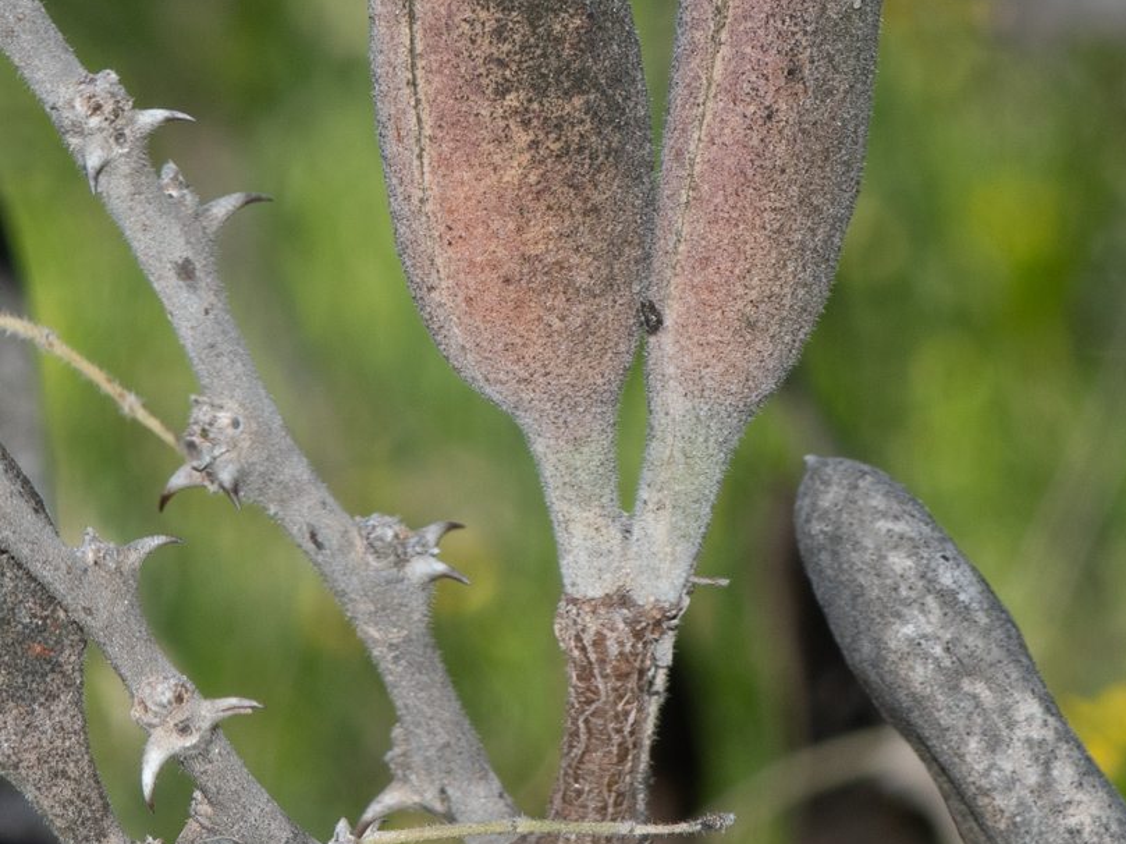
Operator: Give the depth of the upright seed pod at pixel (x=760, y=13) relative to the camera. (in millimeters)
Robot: 239
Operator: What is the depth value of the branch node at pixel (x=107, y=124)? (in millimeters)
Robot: 231
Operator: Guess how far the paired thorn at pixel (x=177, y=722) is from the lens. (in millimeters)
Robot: 231
